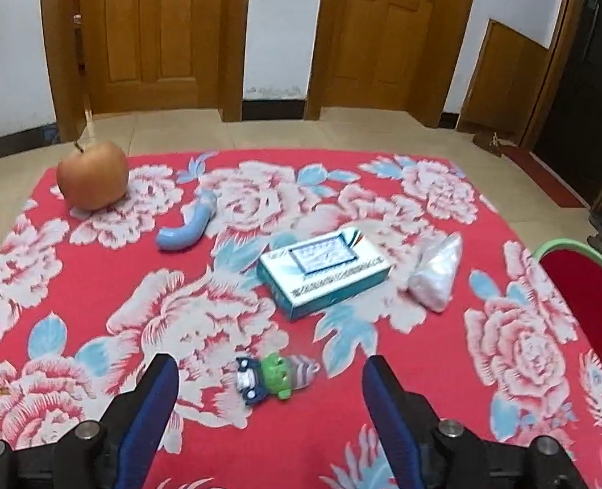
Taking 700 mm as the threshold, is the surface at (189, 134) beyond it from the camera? yes
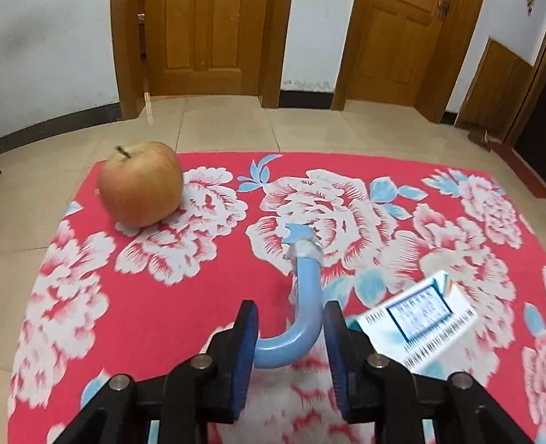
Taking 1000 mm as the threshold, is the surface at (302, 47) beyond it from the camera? yes
